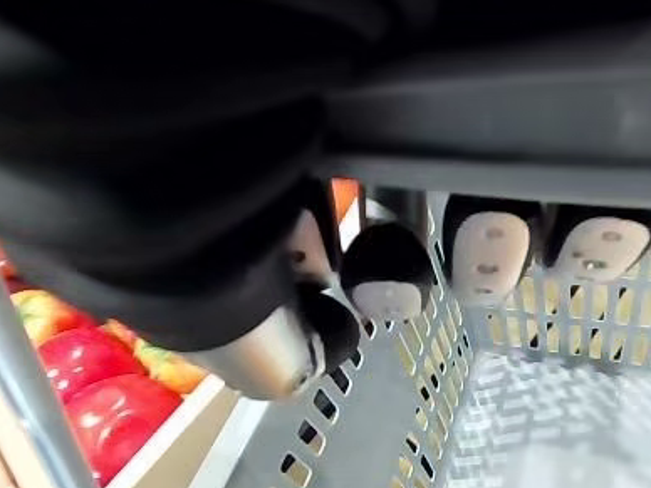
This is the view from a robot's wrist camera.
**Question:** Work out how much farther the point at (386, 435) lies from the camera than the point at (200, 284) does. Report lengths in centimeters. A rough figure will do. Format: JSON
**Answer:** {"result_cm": 18}

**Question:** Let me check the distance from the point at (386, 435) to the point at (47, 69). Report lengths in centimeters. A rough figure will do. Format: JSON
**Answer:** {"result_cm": 23}

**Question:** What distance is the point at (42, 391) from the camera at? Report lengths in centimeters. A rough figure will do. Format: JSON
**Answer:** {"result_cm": 10}

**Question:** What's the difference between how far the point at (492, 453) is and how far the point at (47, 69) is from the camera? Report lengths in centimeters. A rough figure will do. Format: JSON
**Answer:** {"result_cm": 26}

